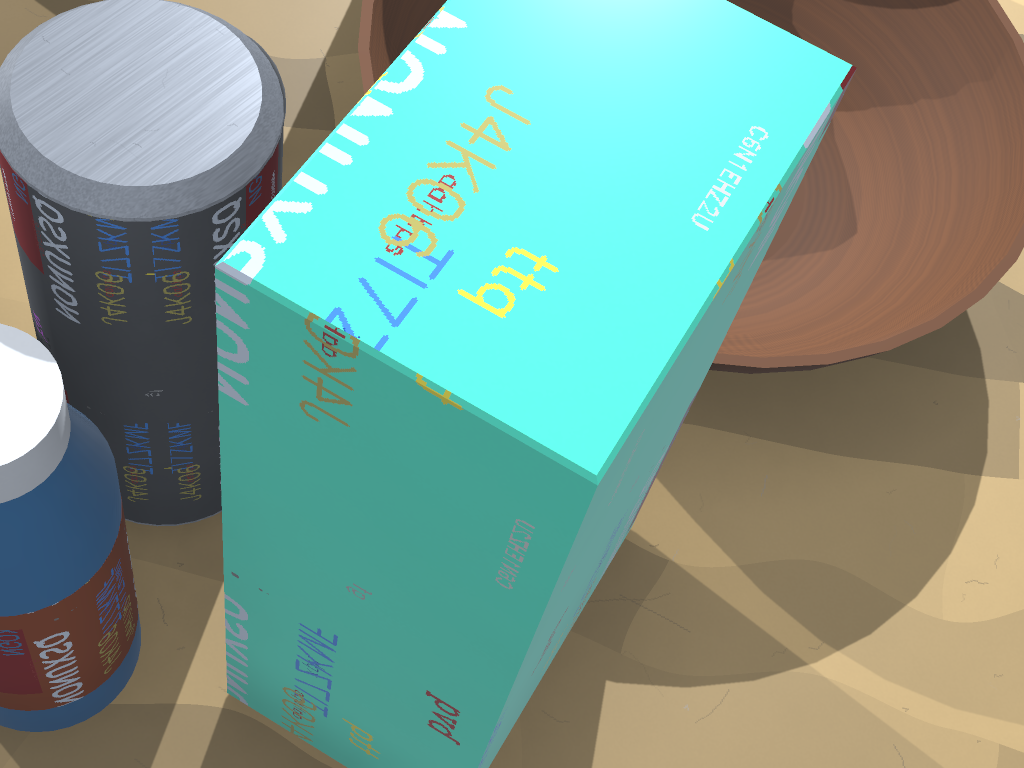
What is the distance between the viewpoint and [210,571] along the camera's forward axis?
380 mm

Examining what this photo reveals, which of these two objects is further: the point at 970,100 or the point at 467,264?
the point at 970,100

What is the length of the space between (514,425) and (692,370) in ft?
0.243

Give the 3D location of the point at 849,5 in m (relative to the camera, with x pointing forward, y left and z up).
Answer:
(0.482, -0.105, 0.118)

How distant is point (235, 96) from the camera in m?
0.286

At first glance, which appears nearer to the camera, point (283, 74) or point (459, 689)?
point (459, 689)

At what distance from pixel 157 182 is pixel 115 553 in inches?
3.16

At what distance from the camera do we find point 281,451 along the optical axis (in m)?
0.250

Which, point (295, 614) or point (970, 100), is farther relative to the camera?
point (970, 100)

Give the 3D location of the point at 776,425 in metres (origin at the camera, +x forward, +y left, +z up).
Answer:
(0.426, -0.073, -0.011)

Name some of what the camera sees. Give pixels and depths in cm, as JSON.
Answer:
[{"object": "can", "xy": [138, 223], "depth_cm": 27.5}]

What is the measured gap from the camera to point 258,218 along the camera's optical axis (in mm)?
221

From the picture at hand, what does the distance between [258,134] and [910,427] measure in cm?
22.5

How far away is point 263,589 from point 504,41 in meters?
0.119

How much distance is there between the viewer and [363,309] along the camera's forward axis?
215mm

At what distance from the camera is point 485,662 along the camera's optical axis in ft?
0.890

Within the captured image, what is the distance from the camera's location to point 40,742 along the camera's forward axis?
0.353 m

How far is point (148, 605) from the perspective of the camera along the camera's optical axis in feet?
1.225
